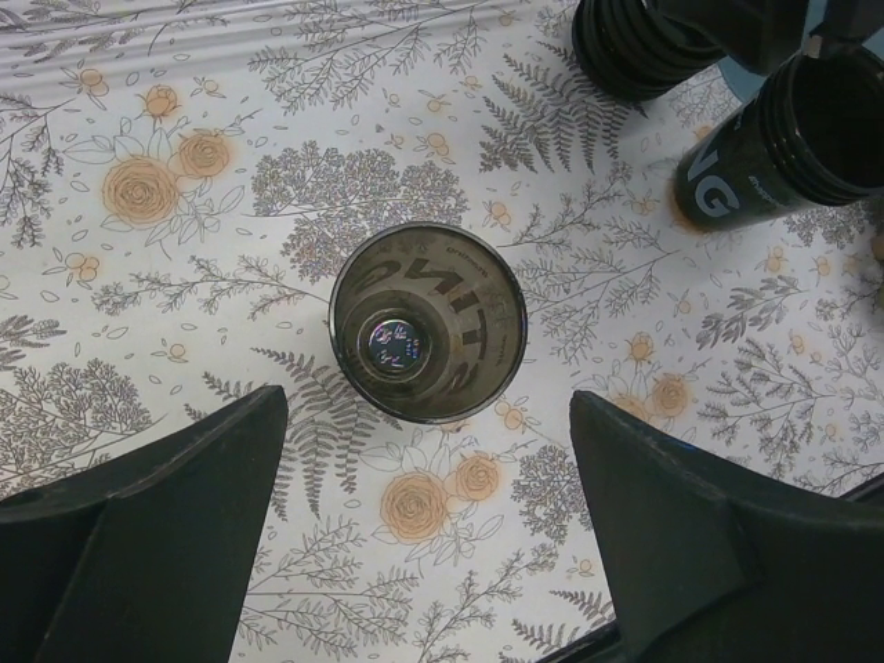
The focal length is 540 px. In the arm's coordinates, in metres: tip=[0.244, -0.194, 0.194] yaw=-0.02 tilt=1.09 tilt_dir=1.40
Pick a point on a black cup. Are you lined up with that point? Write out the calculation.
Black cup: pixel (799, 148)
Spot straight below the gripper: (348, 421)
Offset right in the picture ≈ 0.214 m
Offset up in the picture ≈ 0.140 m
Picture right, in the arm's axes = (cos(yaw), sin(yaw)) = (cos(-0.02), sin(-0.02)) = (1.000, -0.020)
Picture up, in the arm's axes = (-sin(yaw), cos(yaw)) = (0.020, 1.000)
Move = offset right × picture right + offset up × picture up = 0.214 × (1.000, -0.020) + 0.140 × (0.020, 1.000) = (0.217, 0.136) m
Goal = tip + move = (0.244, -0.194) + (0.217, 0.136) = (0.461, -0.058) m
Distance to move = √(0.217² + 0.136²) = 0.256 m
Lined up (within 0.02 m)? 0.256 ≥ 0.02, so no
